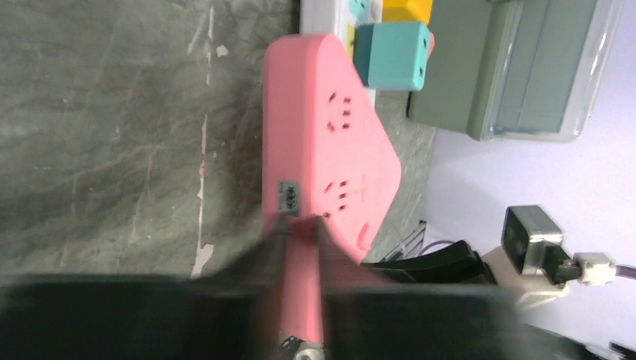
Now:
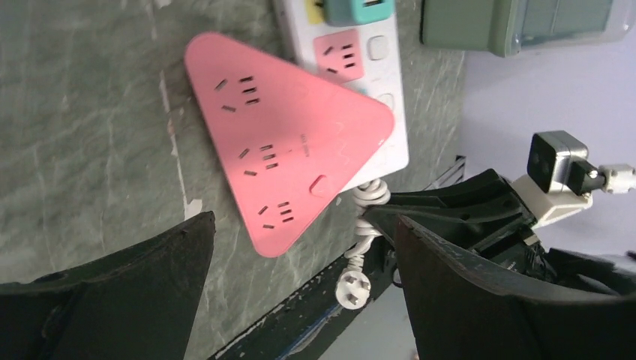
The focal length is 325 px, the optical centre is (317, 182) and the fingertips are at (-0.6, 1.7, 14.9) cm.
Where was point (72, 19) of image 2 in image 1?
[144, 56]
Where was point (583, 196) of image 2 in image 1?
[559, 285]
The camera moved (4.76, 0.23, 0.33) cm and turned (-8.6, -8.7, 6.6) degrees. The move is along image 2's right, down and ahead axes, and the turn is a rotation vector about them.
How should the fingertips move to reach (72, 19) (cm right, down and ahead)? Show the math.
Same point in image 1: (144, 56)
Lens distortion: small
Corrected for the turn = (144, 56) rotated by (8.6, 8.7, -6.6) degrees = (178, 26)
Disparity in x = 178 − 72 = 106 px
Pixels from centre = 178 − 317 = -139 px
Depth = (focal length × move right − pixels from centre × move ahead) / disparity = (325 × 4.76 − (-139) × 0.33) / 106 = (1547 − (-45.87)) / 106 = 1592.87 / 106 = 15.0 cm
Right of the camera ≈ -11.4 cm
Down from the camera ≈ -7.6 cm
From the fingertips = (right, down, depth) − fingertips = (-11.4, -7.6, 15.0) − (-0.6, 1.7, 14.9) = (-10.8, -9.3, 0.1) cm
If I closed now, would that point be between the fingertips? no
